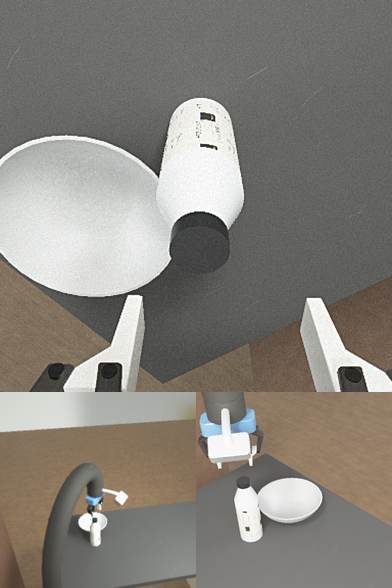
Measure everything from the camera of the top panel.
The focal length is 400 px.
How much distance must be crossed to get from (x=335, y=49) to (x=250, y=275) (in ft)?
0.757

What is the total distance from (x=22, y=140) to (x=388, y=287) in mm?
653

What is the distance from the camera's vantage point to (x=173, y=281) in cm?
42.3

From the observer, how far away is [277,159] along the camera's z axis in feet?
1.141

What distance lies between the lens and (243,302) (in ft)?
1.438

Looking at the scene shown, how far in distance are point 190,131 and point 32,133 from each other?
0.509 feet

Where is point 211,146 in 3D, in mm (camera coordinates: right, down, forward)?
(10, -30, 241)

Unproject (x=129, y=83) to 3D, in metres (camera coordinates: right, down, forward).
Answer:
(-0.052, -0.089, 0.315)

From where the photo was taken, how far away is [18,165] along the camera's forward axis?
324 mm

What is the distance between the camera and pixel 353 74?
30.9cm

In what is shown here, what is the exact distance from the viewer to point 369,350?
25.71 inches

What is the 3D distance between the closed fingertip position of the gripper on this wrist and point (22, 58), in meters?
0.262

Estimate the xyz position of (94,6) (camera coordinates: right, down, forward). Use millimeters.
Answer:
(-73, -137, 287)

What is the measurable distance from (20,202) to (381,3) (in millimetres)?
328

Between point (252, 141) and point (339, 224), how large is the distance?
12.3cm

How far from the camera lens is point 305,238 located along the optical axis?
0.392 m

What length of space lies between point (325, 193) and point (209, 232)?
20.9cm

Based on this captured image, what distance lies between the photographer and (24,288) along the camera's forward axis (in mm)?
1495

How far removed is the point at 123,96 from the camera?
321mm
